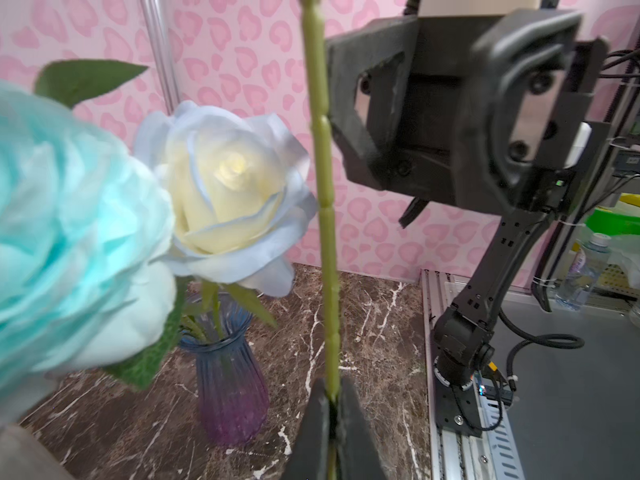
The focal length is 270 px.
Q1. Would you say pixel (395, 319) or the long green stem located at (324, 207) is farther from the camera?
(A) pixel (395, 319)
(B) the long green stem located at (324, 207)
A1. (A) pixel (395, 319)

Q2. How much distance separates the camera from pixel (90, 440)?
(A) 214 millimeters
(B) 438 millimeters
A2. (B) 438 millimeters

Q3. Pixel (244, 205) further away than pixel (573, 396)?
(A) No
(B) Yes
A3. (A) No

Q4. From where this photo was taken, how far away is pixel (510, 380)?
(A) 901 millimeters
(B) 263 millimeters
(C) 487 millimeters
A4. (C) 487 millimeters

